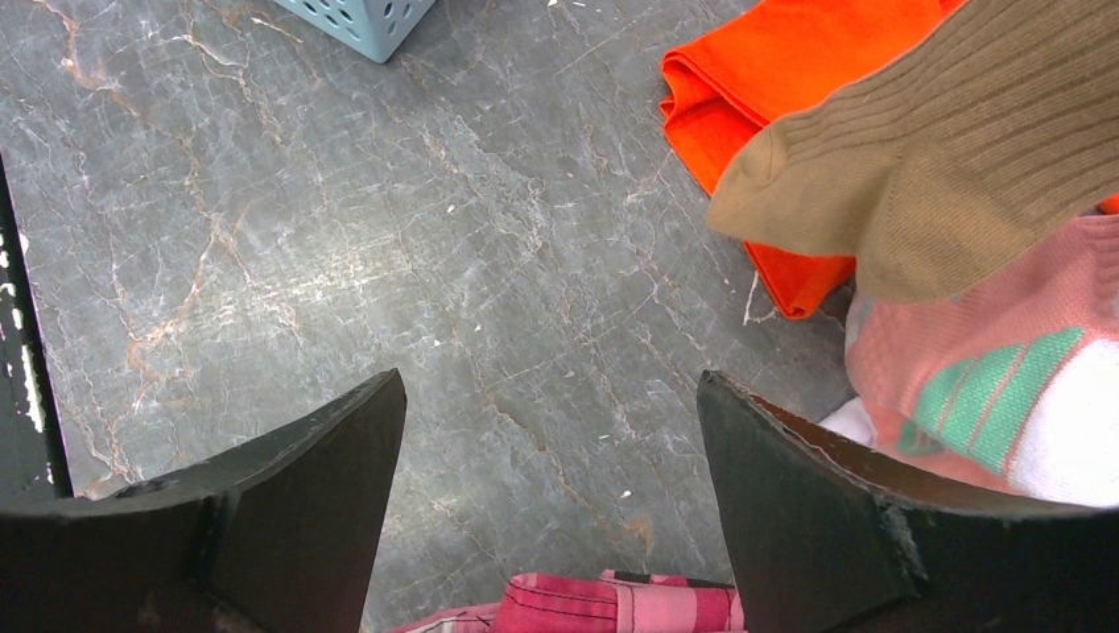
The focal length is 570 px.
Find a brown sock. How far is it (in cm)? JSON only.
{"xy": [927, 174], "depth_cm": 16.4}
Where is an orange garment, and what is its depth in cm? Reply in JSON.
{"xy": [802, 46], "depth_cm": 35.1}
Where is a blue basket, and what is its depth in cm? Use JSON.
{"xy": [371, 25], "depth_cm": 30.9}
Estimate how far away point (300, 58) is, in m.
0.342
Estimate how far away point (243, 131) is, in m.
0.329
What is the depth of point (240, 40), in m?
0.340
